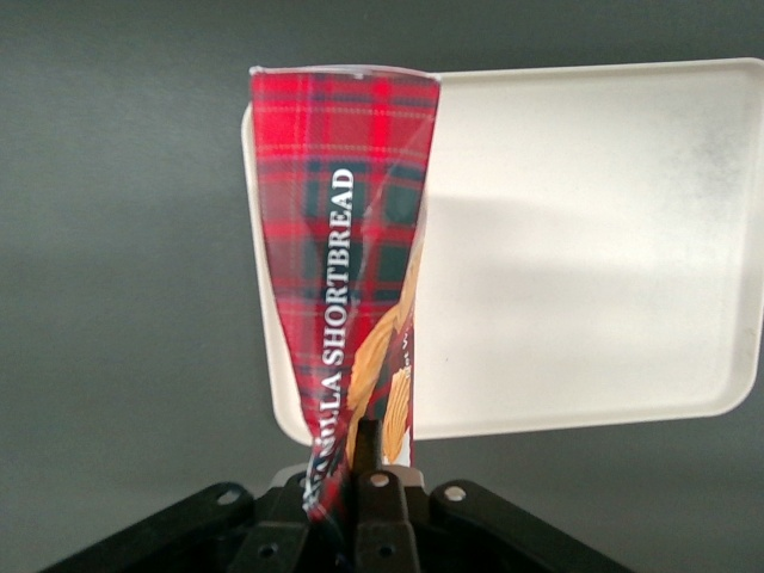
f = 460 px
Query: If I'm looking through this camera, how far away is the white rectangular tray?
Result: ~0.346 meters
